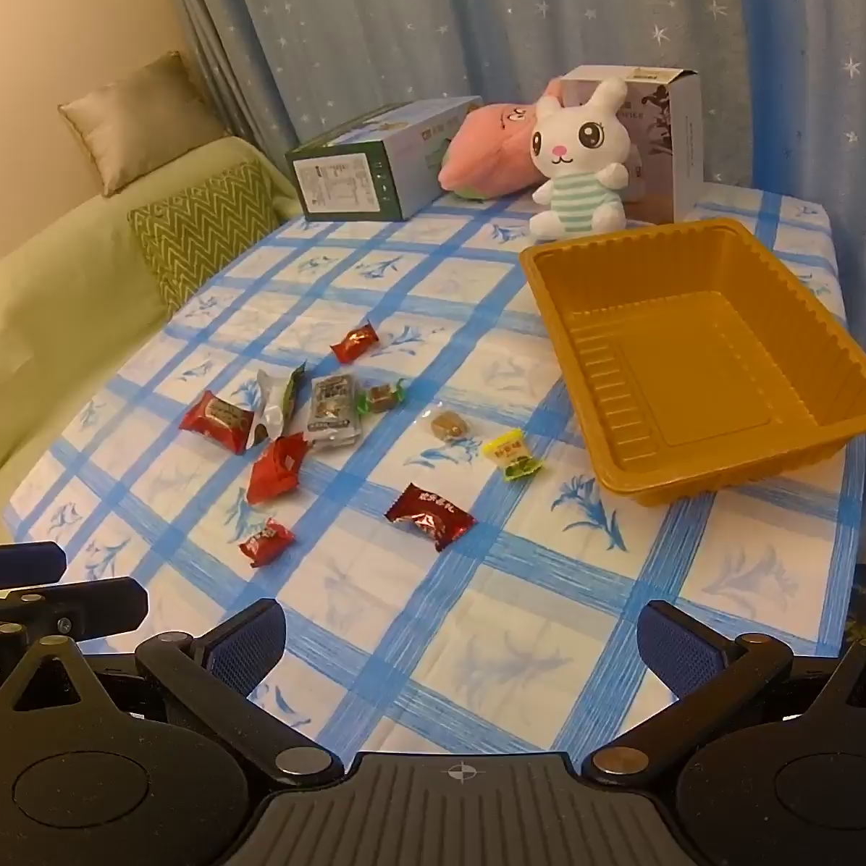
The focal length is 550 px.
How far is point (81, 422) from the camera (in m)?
0.572
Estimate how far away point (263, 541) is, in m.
0.369
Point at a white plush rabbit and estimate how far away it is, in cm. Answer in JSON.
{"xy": [579, 159], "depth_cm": 49.1}
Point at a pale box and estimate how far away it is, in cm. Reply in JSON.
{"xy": [673, 127], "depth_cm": 47.2}
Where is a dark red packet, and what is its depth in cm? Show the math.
Pixel: (432, 518)
Edges: (397, 498), (460, 536)
Apparent size = sqrt((460 - 397)^2 + (536 - 498)^2) = 74 px
Physical size ≈ 5.1 cm
Depth = focal length * physical size / apparent size = 550 * 5.1 / 74 = 37.9 cm
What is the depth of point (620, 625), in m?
0.294
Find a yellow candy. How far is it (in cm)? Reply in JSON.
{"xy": [514, 456], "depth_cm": 37.7}
